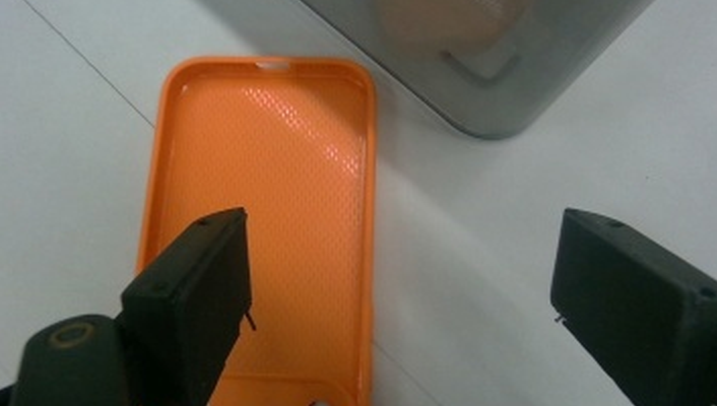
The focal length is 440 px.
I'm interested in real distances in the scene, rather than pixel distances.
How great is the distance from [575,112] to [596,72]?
0.060ft

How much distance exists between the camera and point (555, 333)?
144 mm

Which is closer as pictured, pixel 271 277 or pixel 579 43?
pixel 579 43

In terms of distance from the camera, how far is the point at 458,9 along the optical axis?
0.105m

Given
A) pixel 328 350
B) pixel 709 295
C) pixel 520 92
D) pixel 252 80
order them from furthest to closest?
pixel 252 80, pixel 328 350, pixel 520 92, pixel 709 295

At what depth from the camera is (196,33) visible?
0.564 ft

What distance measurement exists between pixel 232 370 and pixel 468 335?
0.078 m

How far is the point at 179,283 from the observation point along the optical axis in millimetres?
69

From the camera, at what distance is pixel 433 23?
117mm

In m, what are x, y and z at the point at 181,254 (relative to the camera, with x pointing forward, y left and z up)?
(0.078, 0.031, -0.009)

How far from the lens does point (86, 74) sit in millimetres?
170

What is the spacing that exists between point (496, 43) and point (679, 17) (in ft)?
0.367

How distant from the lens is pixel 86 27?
17.4cm

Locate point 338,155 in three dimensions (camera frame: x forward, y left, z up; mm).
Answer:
(158, 7, 17)

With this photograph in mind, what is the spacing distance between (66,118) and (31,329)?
77 mm

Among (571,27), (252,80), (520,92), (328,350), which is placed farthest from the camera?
(252,80)

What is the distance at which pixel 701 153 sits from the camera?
0.509 ft

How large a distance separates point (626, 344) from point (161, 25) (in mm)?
184

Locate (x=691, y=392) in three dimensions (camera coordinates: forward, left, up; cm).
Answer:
(6.7, -5.2, -2.9)

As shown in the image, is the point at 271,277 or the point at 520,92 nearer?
the point at 520,92

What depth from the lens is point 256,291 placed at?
5.85 inches

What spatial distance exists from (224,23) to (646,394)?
0.572 feet
